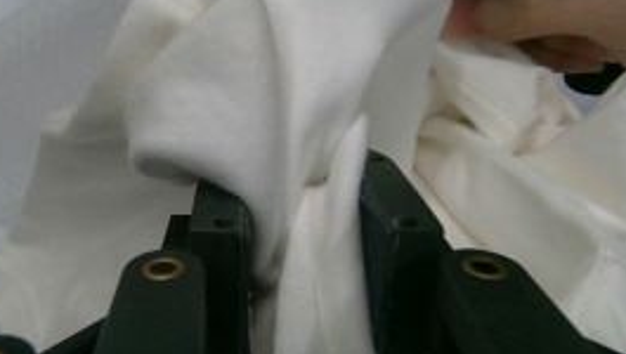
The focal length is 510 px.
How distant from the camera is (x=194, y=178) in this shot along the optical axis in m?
0.098

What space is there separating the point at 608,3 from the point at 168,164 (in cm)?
14.3

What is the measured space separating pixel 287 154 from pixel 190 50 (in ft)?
0.089

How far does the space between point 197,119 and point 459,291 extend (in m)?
0.052

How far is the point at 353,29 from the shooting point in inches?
3.93

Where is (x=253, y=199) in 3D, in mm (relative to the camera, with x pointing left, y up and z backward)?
(11, -4, -89)

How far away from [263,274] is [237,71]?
0.037 meters

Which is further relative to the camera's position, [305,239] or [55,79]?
[55,79]

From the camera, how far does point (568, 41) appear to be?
0.608ft

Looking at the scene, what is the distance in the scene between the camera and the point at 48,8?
31.1 centimetres

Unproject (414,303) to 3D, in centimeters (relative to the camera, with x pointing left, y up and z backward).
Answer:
(-1.5, -1.9, -8.1)

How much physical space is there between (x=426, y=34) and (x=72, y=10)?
0.875 feet

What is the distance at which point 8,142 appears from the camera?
24.8 cm

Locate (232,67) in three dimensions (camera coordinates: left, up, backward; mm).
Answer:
(15, 20, -92)

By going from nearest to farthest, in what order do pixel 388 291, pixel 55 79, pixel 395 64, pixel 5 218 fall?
pixel 388 291 < pixel 395 64 < pixel 5 218 < pixel 55 79

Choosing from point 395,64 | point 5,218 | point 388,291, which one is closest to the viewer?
point 388,291

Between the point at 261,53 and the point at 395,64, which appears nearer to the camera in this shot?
the point at 261,53

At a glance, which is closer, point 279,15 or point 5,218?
point 279,15

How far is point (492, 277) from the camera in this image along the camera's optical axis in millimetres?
73

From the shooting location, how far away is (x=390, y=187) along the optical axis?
0.092m

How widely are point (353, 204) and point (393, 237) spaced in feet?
0.047

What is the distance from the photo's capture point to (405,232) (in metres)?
0.078

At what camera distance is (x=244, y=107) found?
0.300 ft
